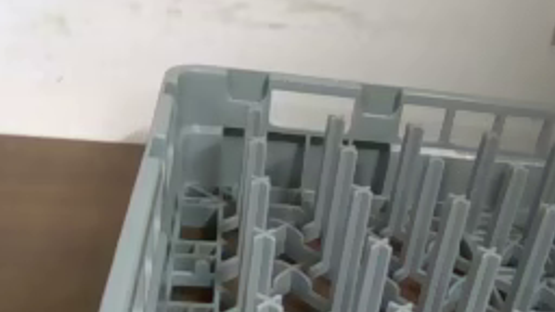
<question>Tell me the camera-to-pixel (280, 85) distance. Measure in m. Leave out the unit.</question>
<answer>0.500</answer>
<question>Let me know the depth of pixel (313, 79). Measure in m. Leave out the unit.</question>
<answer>0.504</answer>
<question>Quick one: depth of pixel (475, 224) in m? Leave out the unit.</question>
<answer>0.507</answer>
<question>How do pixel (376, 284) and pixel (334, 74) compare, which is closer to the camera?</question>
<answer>pixel (376, 284)</answer>
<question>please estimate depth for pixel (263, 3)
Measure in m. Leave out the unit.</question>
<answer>0.577</answer>
